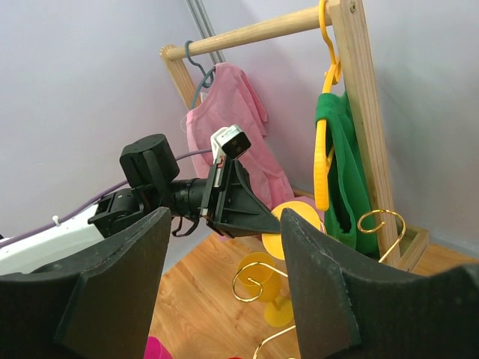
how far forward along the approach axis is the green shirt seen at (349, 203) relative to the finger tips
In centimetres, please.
18.3 cm.

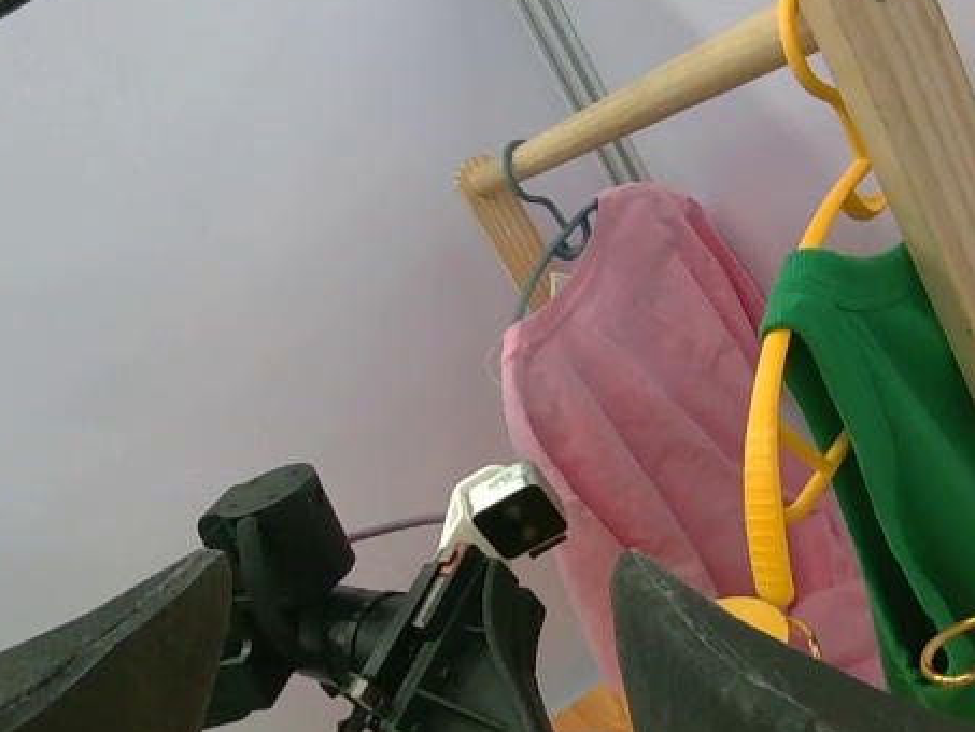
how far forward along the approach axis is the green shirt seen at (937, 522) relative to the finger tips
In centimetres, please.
14.7 cm.

